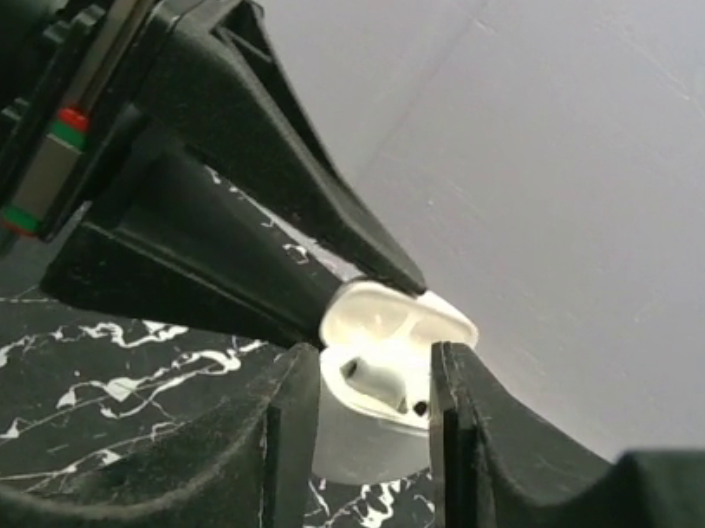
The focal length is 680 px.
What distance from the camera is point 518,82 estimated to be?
1.727 ft

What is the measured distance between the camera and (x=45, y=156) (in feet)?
0.486

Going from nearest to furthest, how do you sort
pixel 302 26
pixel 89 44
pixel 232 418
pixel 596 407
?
pixel 232 418 < pixel 89 44 < pixel 596 407 < pixel 302 26

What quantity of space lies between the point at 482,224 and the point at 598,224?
0.310 ft

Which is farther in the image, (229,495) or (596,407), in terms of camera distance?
(596,407)

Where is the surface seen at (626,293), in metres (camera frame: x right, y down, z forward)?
(0.216, 0.023, 0.521)

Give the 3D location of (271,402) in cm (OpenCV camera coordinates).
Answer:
(-1.2, 2.1, 10.4)

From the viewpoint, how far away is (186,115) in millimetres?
145

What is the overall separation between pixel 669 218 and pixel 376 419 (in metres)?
0.417

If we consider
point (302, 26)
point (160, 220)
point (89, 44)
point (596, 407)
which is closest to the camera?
point (89, 44)

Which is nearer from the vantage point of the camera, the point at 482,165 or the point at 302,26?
the point at 482,165

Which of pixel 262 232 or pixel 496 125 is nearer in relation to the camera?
pixel 262 232

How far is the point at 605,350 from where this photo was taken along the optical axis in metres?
0.538

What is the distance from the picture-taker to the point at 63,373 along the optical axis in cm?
36.2

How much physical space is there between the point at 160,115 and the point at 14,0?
1.83 inches

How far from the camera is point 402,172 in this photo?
587 mm

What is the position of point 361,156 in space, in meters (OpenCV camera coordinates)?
(0.009, -0.094, 0.601)

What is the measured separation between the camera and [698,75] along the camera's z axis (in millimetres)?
467

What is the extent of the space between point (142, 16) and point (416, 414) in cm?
10.4

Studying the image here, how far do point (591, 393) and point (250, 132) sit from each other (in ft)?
1.573

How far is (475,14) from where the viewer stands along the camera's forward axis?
531 mm

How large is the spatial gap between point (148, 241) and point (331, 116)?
46.4 cm

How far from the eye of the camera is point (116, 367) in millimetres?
384
